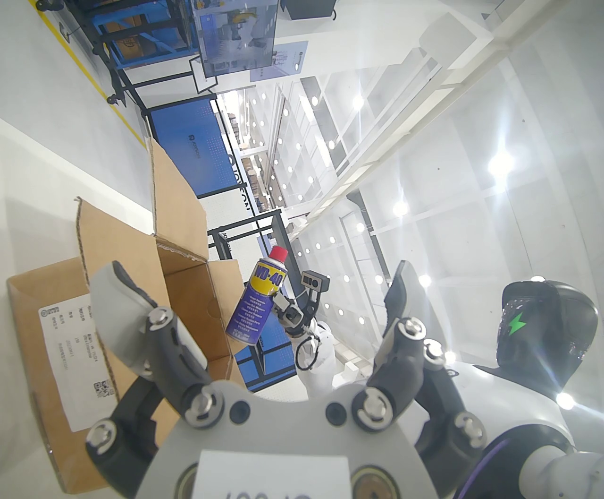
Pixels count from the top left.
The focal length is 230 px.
Tell me if the spray can at (259,296) would slide into a 4 cm opening without touching the sides. (yes/no)
=> No.
Pick the nearer of the spray can at (259,296) and the box at (57,311).
=> The box.
Give me a length estimate for the spray can at (259,296).
=> 20.0 cm.
